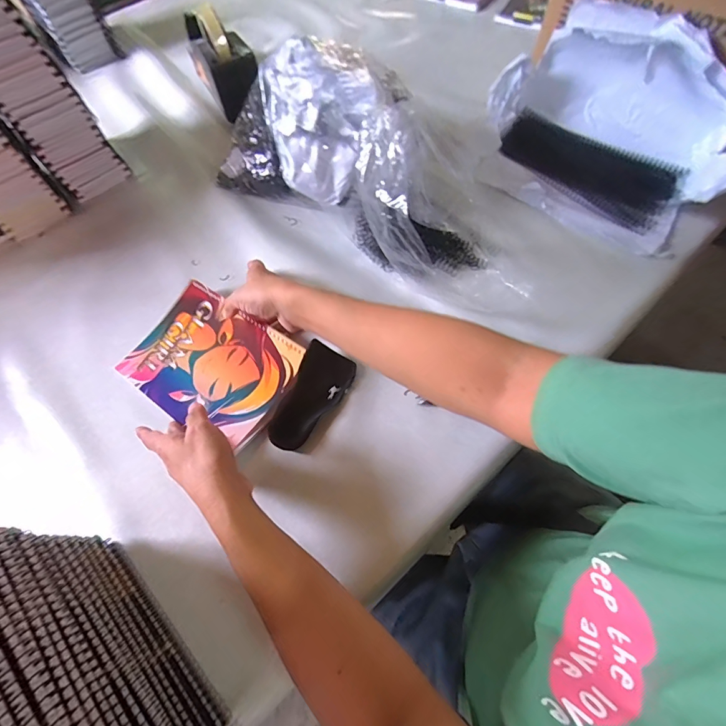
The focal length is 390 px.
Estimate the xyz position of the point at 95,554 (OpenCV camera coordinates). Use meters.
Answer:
(-0.234, 0.168, 0.337)

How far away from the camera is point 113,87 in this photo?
737mm

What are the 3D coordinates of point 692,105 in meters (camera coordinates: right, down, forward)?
(0.416, -0.325, 0.486)

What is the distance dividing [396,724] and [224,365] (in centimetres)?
35.3

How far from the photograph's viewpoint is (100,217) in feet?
1.957

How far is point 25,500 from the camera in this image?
391 millimetres

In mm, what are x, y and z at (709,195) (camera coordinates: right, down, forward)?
(383, -185, 426)

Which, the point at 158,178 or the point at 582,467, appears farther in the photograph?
the point at 158,178

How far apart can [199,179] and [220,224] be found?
11.1 centimetres

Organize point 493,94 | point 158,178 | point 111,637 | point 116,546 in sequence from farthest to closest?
point 158,178 > point 493,94 > point 116,546 > point 111,637

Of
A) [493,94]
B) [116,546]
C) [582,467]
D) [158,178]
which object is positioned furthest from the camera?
[158,178]

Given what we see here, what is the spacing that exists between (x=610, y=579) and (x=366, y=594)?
0.642 ft

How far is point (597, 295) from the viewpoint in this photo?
0.453m

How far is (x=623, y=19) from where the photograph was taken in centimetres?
46.4

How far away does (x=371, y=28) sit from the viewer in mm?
824

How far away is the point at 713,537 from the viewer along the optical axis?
0.655 ft

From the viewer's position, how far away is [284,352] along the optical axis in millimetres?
438

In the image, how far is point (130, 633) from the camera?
0.980ft

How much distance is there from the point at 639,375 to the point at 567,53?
1.694 ft

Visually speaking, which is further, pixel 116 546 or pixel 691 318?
pixel 691 318

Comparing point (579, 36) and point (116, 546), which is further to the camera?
point (579, 36)

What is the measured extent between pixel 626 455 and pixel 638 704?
0.438ft

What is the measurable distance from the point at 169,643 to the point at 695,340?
151.2 centimetres
